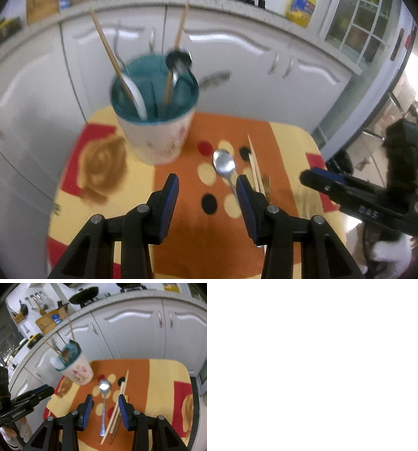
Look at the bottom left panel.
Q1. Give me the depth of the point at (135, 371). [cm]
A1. It's 27.0 cm away.

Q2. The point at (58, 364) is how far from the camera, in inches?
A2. Estimated at 10.1 in.

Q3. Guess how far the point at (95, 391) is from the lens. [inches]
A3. Around 11.0 in.

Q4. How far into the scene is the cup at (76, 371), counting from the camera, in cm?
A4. About 26.4 cm from the camera.

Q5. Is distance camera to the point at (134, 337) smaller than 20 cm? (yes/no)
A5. no

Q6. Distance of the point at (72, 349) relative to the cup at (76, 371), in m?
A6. About 0.112 m apart.

